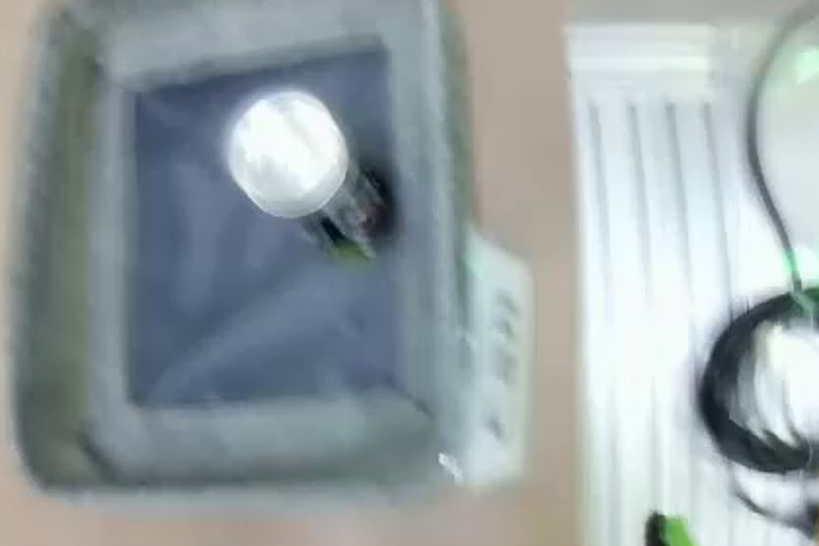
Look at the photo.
straight-line distance the black can @ [295, 162] to the basket @ [78, 262]: 186 millimeters
viewer distance to the basket @ [78, 262]: 378 millimeters
required jaw opening for the black can @ [295, 162]: 41 millimeters
the black can @ [295, 162] range from camera: 266 millimeters
